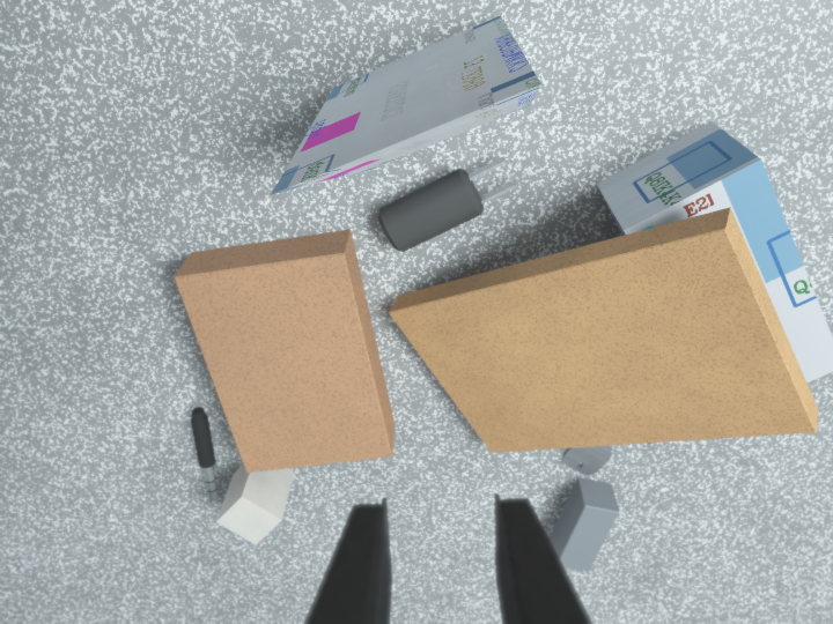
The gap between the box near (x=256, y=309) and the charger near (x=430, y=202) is 0.018 meters.
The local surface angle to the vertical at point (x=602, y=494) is 0 degrees.
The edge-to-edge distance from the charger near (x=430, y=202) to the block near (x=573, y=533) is 0.184 meters.
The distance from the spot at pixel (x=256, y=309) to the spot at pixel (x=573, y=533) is 0.229 meters.
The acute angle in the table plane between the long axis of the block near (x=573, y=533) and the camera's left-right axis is 77 degrees.
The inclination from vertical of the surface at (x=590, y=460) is 90 degrees.
